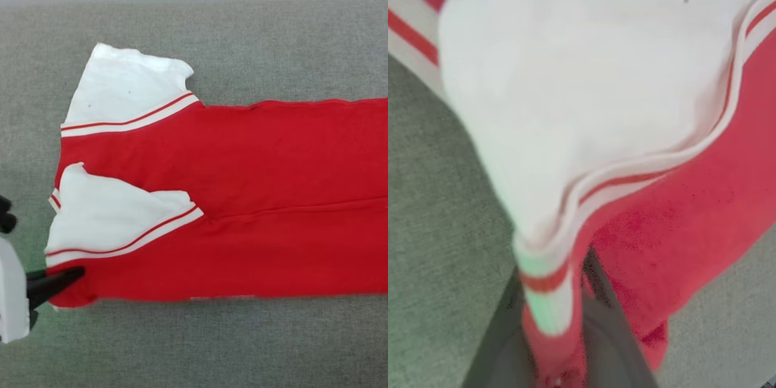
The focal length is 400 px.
[request] is point 763,60 behind point 414,79 depth-wise
[reply] yes
[request] What margin of depth does point 730,190 have over point 447,358? No need to be exact.
[reply] 38 mm
[request] From where this photo was taken, how far away is point 479,315? No need to be exact.
[reply] 133 mm
[request] How far off is point 447,358 from point 456,207? No need to be exact.
[reply] 50 mm
[request] dist point 763,60 to point 479,315? No need to be exact.
[reply] 162 mm
[request] From point 730,190, how far is point 414,79? No need to be exact.
[reply] 128 mm
[request] What's the distance from my viewpoint to point 769,53? No need to be exact.
[reply] 183 mm
